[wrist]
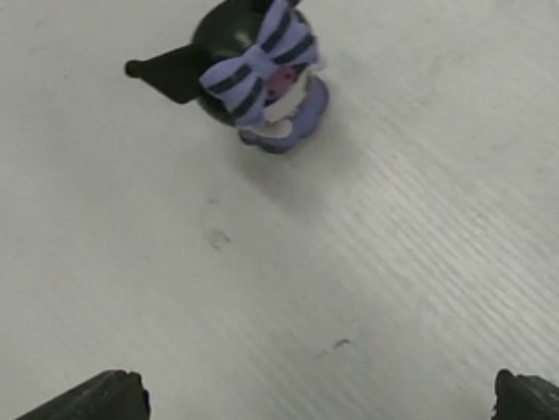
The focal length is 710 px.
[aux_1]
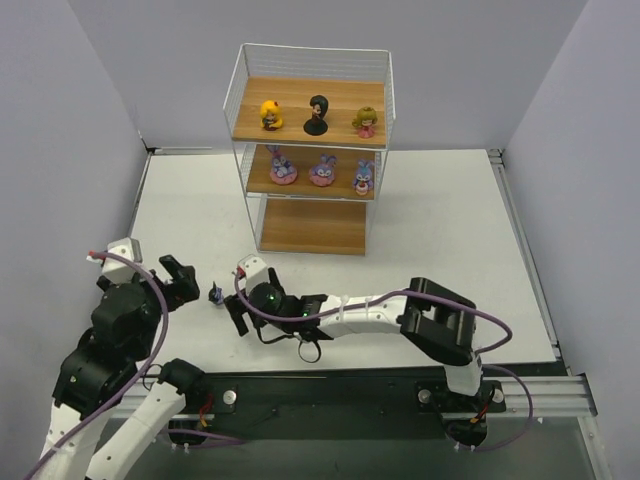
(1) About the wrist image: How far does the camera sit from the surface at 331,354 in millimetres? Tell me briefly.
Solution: Around 206 millimetres.
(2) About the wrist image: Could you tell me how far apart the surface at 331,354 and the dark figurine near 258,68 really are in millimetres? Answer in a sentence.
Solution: I'd say 84 millimetres.
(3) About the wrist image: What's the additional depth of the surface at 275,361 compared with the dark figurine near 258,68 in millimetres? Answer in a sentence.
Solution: It's 28 millimetres deeper.
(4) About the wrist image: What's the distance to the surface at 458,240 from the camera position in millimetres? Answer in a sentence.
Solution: The surface at 458,240 sits about 206 millimetres away.
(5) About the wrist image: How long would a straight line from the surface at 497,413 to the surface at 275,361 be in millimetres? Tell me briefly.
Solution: Roughly 66 millimetres in a straight line.
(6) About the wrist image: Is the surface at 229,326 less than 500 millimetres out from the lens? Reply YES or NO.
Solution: YES
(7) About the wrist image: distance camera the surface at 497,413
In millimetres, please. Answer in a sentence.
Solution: The depth is 187 millimetres.
